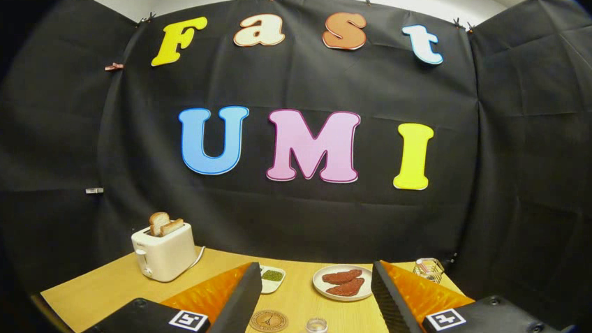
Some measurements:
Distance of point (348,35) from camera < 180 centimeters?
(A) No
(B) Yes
B

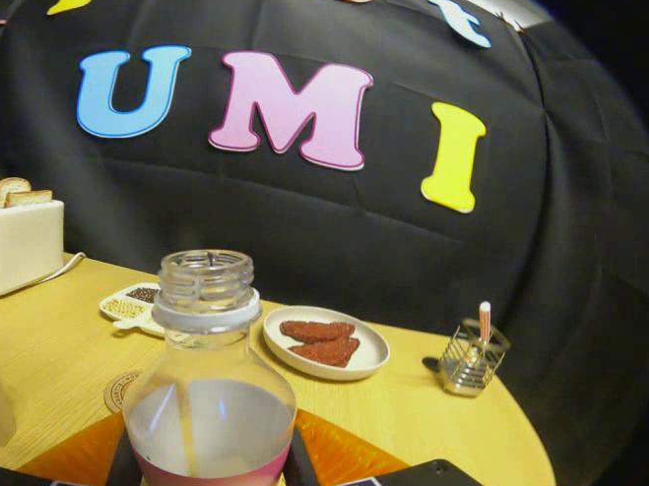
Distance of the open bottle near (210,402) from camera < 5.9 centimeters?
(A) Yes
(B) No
B

